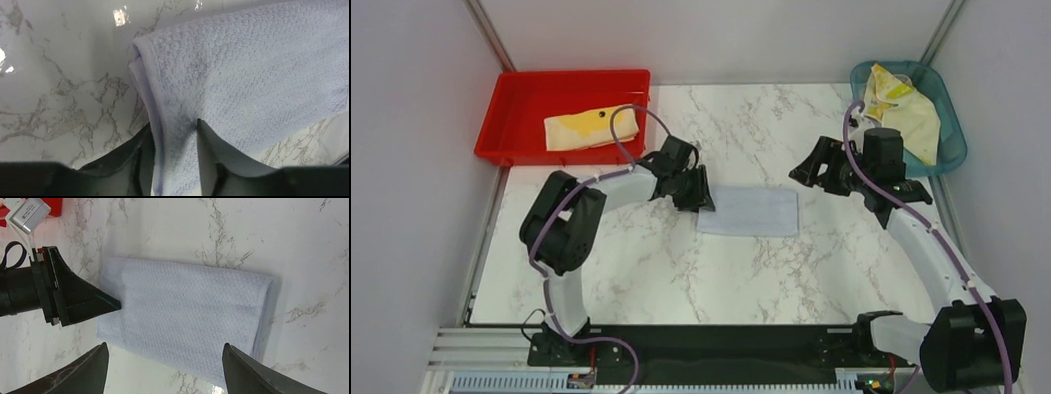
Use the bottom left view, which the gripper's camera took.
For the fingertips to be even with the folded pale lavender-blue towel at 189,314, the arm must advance 135 mm.
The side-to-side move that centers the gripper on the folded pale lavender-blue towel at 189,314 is 30 mm right.
